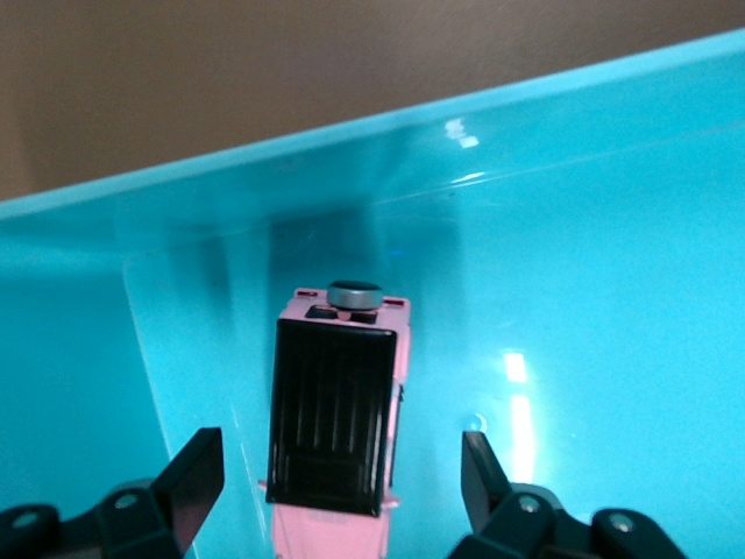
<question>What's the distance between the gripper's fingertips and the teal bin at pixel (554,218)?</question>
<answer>Around 0.128 m, I'd say.</answer>
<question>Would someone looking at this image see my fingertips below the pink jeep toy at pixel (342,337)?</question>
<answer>Yes.</answer>
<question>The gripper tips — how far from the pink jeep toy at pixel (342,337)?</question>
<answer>0.045 m in a straight line.</answer>
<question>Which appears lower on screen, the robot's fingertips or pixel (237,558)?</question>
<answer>In the image, pixel (237,558) appears lower than the robot's fingertips.</answer>
